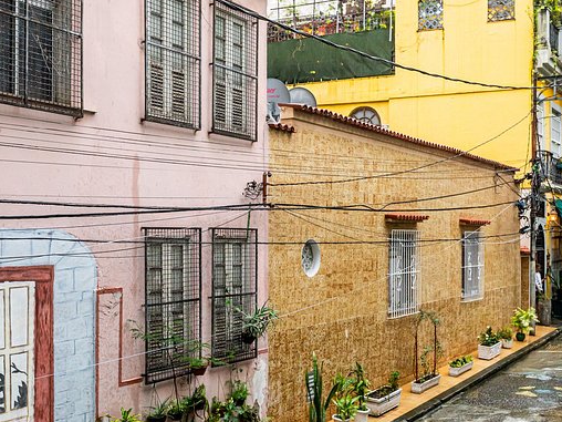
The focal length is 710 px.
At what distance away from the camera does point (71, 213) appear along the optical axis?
7391mm

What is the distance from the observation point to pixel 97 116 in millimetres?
7752

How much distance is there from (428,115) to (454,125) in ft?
2.84

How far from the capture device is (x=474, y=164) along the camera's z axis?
61.5 ft

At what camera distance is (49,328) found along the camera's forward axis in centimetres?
720

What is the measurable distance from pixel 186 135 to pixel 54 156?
7.06 feet

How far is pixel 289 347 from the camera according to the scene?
10.9 m

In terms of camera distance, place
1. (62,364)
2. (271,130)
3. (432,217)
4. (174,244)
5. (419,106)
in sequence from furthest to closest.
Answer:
(419,106) > (432,217) > (271,130) > (174,244) > (62,364)

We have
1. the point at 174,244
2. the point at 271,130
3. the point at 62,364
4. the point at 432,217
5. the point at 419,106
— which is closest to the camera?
the point at 62,364

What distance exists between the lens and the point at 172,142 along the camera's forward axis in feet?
28.8

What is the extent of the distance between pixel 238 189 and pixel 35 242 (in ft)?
11.5

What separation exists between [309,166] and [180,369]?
412cm

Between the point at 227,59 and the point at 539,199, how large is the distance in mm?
14850

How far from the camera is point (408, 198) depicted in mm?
15074

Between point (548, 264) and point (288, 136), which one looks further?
point (548, 264)

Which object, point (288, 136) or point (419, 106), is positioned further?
point (419, 106)

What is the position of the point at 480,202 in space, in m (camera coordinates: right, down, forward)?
(5.30, -0.23, 19.26)

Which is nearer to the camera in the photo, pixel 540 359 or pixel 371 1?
pixel 540 359

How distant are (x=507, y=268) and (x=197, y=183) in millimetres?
14511

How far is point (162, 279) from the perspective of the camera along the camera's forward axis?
8.57 meters

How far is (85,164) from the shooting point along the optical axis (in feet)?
24.9

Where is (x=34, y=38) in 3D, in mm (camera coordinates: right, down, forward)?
(-2523, -1769, 7216)

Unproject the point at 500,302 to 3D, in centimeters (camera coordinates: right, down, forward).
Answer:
(631, 265, 2077)
